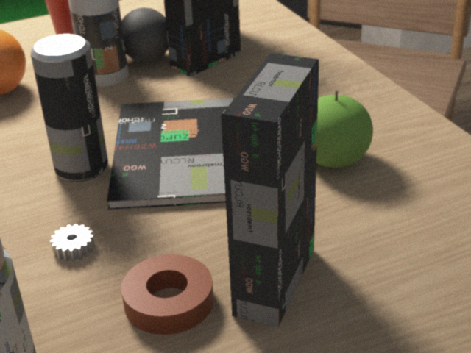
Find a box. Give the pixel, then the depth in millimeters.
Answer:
(271, 184), 496 millimeters

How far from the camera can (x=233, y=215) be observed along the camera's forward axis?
0.522 metres

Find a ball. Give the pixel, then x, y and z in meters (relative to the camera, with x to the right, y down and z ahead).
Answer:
(145,34), at (-0.108, -0.169, 0.910)

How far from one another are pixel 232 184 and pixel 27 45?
0.600 metres

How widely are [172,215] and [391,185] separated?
0.206 meters

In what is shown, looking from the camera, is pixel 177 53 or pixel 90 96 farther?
pixel 177 53

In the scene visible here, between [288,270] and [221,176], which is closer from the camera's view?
[288,270]

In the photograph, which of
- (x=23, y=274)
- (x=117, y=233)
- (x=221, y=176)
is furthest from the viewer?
(x=221, y=176)

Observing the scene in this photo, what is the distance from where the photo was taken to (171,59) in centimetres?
92.8

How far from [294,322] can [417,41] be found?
8.299 ft

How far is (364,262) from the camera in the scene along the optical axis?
0.625 m

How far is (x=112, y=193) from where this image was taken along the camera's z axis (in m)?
0.702

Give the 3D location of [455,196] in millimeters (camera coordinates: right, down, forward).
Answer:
(200, 18, 696)

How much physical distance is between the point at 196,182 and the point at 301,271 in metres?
0.154

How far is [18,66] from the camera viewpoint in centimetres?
86.9

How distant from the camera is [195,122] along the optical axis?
806mm

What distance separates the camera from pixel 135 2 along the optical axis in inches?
44.35

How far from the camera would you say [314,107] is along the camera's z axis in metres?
0.554

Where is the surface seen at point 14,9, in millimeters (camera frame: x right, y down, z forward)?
(-686, -519, 2364)
